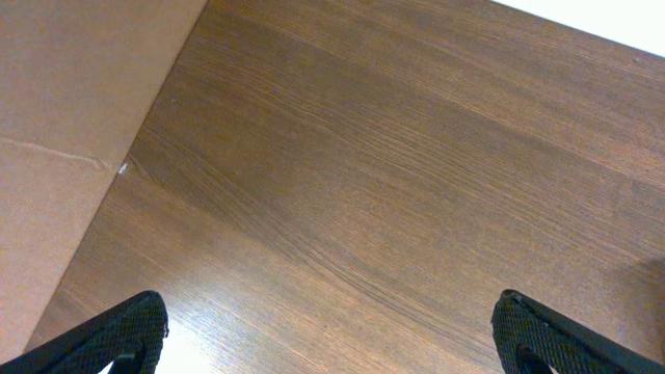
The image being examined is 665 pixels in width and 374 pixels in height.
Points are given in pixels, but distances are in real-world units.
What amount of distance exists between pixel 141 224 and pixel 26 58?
0.304 meters

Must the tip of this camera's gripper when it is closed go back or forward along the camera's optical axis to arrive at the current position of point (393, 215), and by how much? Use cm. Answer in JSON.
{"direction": "forward", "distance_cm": 33.5}

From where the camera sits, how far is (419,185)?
430 mm

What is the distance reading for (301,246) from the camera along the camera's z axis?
445 millimetres

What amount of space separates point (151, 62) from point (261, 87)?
0.564 ft

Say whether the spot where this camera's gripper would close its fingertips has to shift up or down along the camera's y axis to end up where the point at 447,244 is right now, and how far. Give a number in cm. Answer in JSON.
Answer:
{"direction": "down", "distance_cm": 3.6}

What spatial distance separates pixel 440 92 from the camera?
0.441 metres

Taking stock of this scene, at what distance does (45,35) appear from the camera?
49.1 centimetres

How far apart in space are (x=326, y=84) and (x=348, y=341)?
1.113 ft

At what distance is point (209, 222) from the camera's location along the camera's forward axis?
47.1 centimetres

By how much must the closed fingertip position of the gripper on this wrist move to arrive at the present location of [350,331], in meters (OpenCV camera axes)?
(0.022, 0.146, 0.325)

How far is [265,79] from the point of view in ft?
1.591

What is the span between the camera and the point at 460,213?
0.417m

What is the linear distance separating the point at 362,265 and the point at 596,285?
27.0 centimetres

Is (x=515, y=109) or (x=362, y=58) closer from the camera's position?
(x=515, y=109)

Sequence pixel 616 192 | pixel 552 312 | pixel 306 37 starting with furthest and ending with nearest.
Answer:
pixel 306 37
pixel 616 192
pixel 552 312

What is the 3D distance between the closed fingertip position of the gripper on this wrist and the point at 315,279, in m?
0.352

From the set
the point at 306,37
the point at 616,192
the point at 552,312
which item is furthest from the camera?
the point at 306,37

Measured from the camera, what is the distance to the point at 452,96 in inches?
17.22

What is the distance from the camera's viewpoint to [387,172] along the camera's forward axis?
0.438m

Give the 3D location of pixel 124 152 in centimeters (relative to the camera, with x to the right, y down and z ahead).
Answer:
(-31.5, -5.4, 50.3)

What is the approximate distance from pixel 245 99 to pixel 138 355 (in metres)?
0.444

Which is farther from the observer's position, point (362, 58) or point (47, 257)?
point (47, 257)

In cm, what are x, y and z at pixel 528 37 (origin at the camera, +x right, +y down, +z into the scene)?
(25.1, -19.3, 43.0)

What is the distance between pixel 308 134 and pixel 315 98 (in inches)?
2.07

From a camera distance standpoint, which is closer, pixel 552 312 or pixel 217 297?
pixel 552 312

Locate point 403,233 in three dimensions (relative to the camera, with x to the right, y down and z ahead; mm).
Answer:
(88, 57, 425)
